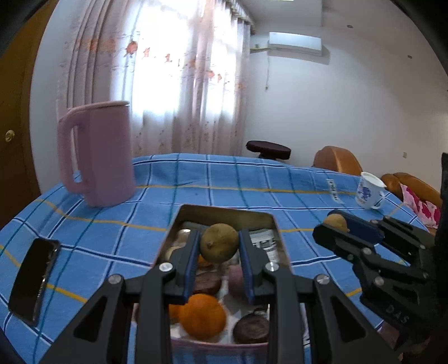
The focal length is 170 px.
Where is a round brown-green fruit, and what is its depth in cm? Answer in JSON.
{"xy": [220, 239], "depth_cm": 10.5}
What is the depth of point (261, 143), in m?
2.196
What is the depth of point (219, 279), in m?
0.165
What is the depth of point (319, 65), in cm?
166.9
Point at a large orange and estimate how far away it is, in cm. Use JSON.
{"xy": [203, 317], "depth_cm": 11.3}
